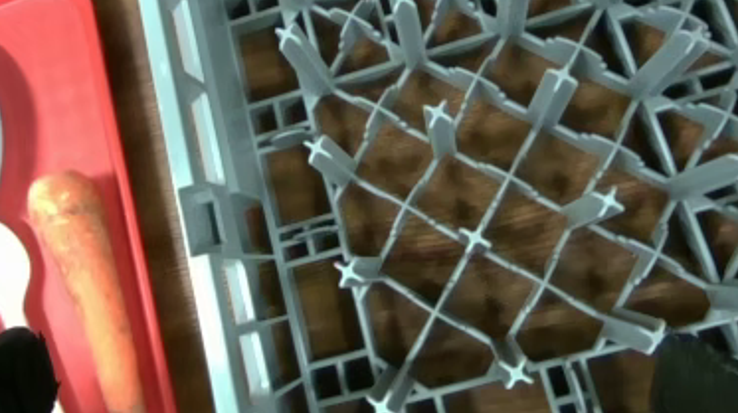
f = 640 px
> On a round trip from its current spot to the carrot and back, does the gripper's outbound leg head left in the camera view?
yes
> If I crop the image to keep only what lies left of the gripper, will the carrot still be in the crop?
yes
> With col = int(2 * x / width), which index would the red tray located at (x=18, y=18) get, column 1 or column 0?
column 0
